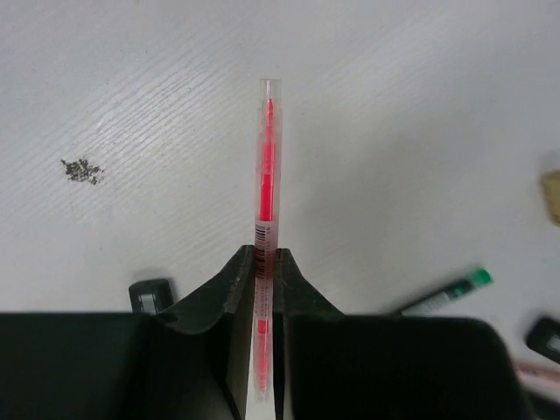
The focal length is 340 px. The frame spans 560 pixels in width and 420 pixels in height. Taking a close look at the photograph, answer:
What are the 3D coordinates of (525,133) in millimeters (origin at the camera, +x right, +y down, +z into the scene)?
(141, -47, 192)

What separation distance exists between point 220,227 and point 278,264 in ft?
0.284

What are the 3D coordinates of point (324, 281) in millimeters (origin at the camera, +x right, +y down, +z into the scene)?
(29, 40, 210)

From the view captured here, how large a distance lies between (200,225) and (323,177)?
0.249 feet

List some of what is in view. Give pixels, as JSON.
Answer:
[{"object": "thin red pen", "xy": [266, 166]}]

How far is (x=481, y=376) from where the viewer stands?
1.18 inches

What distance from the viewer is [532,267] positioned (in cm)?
21.2

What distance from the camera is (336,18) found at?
0.175 meters

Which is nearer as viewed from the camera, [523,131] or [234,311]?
[234,311]

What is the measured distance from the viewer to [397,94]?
7.29 inches

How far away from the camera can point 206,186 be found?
194mm

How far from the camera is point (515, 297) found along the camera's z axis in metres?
0.217

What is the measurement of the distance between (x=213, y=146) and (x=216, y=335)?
0.136 meters

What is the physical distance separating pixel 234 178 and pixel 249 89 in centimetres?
4.9

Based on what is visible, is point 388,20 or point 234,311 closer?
point 234,311

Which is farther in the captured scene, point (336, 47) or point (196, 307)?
point (336, 47)

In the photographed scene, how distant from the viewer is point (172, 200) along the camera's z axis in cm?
19.6

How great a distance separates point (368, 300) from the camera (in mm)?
214
